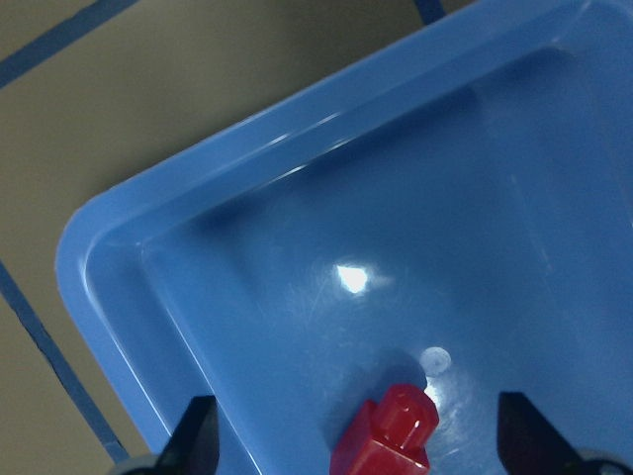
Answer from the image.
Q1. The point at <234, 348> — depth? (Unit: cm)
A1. 22.5 cm

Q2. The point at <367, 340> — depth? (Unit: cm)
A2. 22.2 cm

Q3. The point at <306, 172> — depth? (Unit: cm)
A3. 20.7 cm

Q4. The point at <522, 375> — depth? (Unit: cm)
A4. 22.1 cm

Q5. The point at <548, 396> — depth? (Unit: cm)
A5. 22.3 cm

